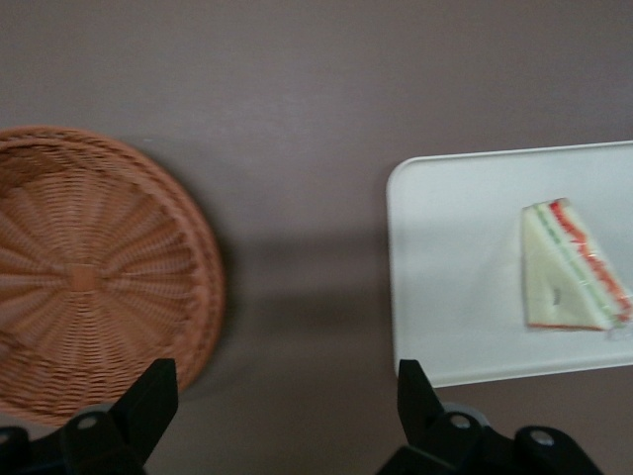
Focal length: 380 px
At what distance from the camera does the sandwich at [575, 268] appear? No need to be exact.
38 centimetres
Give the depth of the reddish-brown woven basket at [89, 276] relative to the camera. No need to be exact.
39 centimetres
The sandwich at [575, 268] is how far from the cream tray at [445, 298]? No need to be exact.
13 centimetres
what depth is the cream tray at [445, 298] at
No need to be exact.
44 centimetres
